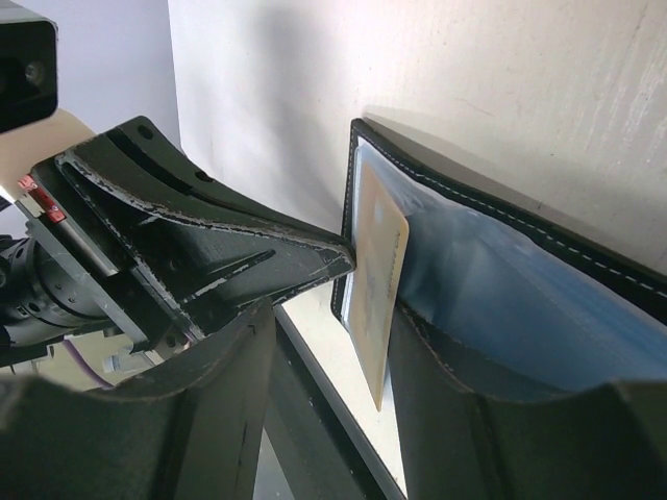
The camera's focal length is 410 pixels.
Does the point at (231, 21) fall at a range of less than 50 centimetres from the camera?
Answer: yes
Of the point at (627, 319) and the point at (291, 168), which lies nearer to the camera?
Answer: the point at (627, 319)
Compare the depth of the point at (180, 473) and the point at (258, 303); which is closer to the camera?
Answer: the point at (180, 473)
